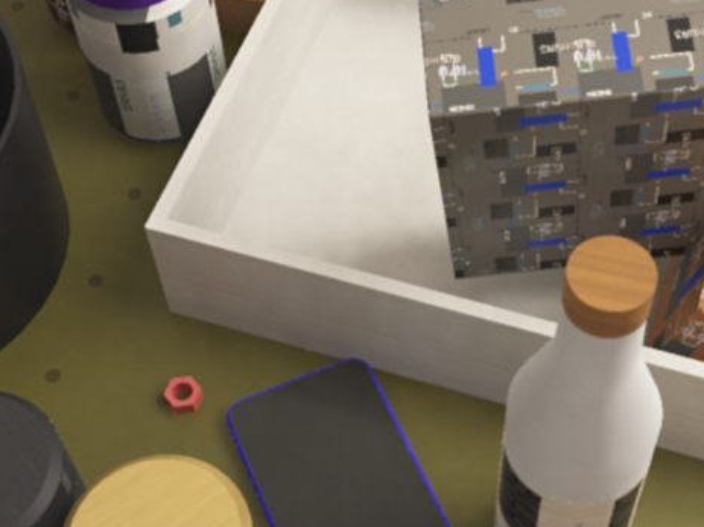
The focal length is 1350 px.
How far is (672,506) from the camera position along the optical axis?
634 millimetres

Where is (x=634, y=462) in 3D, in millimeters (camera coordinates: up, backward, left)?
(-75, -497, -106)

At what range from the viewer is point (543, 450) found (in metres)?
0.496

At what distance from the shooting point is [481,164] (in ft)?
1.862

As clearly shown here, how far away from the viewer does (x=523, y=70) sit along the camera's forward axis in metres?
0.536

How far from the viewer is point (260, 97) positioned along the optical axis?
29.11 inches

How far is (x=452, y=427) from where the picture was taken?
66.5 centimetres

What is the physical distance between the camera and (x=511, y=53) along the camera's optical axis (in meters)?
0.541

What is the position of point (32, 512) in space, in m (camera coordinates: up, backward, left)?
(-0.097, -0.533, 0.124)

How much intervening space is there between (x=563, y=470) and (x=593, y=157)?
143mm

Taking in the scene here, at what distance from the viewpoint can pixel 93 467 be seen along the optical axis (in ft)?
2.175
